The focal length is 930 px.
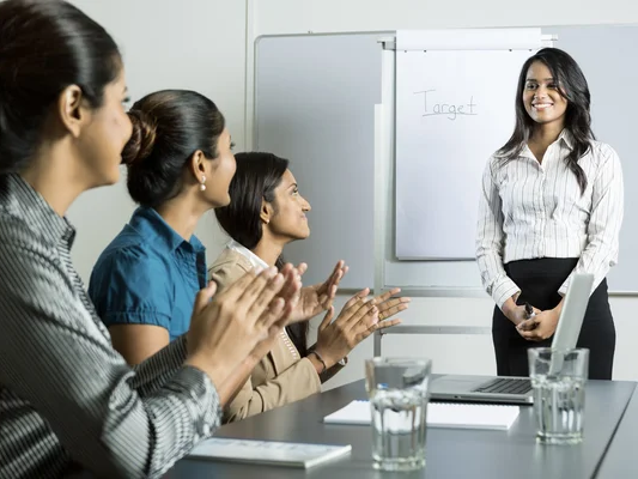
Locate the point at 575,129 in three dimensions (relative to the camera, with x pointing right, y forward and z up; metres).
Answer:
(0.84, 3.04, 0.36)

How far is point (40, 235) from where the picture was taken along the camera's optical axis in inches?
43.9

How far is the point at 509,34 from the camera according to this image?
372 centimetres

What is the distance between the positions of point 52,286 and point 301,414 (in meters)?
0.63

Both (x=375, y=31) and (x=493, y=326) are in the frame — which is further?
(x=375, y=31)

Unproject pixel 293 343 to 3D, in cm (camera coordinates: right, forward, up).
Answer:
(-7, 258, -29)

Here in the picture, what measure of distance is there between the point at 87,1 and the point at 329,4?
1.18m

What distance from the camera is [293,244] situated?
4.13 meters

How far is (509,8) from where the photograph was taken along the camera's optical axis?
4.01 meters

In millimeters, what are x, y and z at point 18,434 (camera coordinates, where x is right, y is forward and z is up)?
(-350, 1090, -226)

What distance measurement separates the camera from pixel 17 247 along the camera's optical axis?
106 cm

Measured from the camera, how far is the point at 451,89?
12.4 ft

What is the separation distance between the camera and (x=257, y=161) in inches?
107

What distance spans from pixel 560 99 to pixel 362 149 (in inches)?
46.7

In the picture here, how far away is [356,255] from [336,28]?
1.02 meters

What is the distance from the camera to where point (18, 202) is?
115 centimetres

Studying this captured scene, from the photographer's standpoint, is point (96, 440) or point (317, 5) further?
point (317, 5)

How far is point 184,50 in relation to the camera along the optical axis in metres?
4.34

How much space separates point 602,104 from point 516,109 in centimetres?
89

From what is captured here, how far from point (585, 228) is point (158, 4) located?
2.36m

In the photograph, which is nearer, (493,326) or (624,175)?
(493,326)

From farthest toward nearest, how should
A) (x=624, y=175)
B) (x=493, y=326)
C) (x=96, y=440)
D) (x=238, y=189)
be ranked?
(x=624, y=175) > (x=493, y=326) > (x=238, y=189) > (x=96, y=440)

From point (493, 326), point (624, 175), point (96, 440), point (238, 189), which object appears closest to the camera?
point (96, 440)
